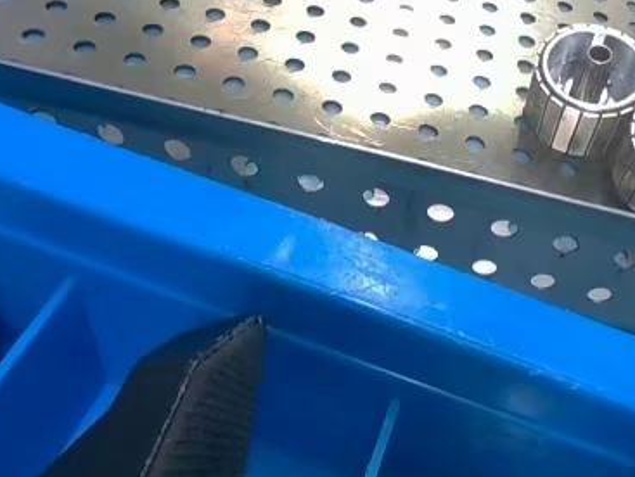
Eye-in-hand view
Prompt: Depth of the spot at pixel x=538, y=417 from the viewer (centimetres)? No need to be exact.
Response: 10 cm.

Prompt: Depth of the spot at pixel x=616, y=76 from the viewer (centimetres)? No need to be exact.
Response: 22 cm.

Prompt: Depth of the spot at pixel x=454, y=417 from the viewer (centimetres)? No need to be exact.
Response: 11 cm.

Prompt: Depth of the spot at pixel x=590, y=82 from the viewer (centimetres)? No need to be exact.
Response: 22 cm.

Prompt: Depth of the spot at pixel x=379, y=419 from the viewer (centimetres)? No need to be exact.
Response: 12 cm.

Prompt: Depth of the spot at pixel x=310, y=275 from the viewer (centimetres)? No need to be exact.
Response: 10 cm.

